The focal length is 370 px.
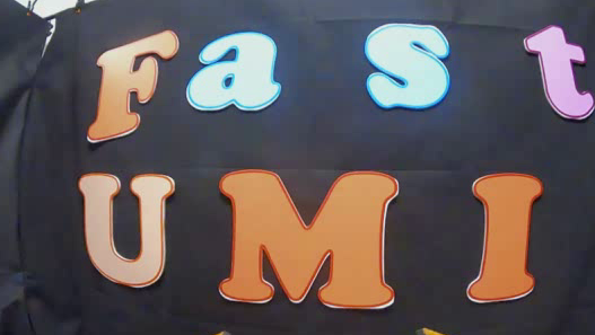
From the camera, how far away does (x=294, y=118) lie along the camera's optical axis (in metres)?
0.781

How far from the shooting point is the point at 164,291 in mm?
782

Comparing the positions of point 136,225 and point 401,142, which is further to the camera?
point 136,225

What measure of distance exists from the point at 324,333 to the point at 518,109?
0.689 m

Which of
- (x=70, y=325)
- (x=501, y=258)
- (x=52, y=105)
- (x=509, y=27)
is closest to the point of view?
(x=501, y=258)

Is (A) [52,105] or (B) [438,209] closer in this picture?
(B) [438,209]

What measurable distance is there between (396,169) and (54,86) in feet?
3.408

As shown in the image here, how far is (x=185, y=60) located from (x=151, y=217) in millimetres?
449

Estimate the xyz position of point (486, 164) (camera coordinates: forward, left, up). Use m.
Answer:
(0.686, -0.383, 0.011)

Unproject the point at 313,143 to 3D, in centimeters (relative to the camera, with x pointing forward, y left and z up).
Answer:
(76.2, -3.2, 5.6)

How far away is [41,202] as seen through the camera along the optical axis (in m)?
0.884

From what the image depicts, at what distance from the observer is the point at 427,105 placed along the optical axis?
729 mm

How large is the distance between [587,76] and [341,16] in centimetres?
63.4

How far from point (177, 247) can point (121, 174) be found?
25.8cm

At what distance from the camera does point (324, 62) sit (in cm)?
79.5

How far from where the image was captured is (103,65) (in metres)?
0.931

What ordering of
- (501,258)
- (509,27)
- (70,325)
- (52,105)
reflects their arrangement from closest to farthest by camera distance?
(501,258)
(509,27)
(70,325)
(52,105)

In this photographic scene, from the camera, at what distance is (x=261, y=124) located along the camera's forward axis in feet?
2.610

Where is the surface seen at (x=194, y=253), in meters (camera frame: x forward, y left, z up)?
(0.777, 0.230, -0.214)

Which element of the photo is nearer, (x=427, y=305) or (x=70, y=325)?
(x=427, y=305)

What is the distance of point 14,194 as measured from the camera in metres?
0.865

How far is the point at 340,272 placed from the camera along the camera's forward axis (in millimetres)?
706

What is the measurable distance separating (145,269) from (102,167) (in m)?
0.317
